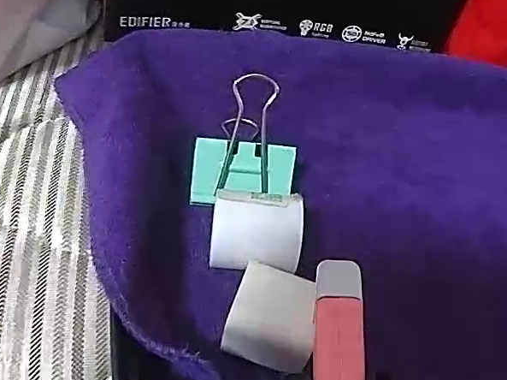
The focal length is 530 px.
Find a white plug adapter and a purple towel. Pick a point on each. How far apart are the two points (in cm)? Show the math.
White plug adapter: at (268, 315), depth ≈ 16.0 cm
Purple towel: at (446, 192), depth ≈ 25.3 cm
Offset across the image ≈ 9.0 cm
Depth offset = 25.3 - 16.0 = 9.3 cm
Total distance = √(offset across the image² + depth offset²) = √(9.0² + 9.3²) = 12.9 cm
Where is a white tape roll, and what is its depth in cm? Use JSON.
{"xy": [256, 231], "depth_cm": 17.7}
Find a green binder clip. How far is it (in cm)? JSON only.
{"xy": [245, 166], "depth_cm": 20.6}
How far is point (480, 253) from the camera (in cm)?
23.5
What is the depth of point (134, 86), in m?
0.20
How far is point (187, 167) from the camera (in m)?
0.21
